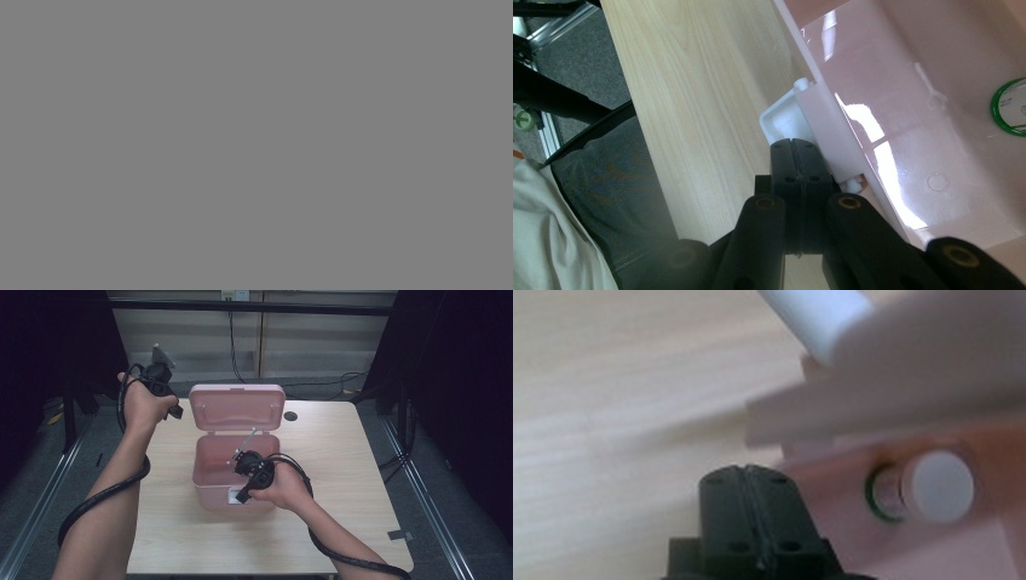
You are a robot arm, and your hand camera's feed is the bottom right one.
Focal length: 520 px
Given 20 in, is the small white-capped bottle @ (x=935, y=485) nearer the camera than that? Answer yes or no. yes
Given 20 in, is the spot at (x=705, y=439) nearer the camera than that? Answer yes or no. yes
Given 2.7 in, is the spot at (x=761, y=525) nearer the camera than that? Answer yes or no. no
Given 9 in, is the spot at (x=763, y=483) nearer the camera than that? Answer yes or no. yes
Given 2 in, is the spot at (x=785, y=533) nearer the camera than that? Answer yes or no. no
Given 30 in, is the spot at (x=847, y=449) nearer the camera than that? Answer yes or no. yes
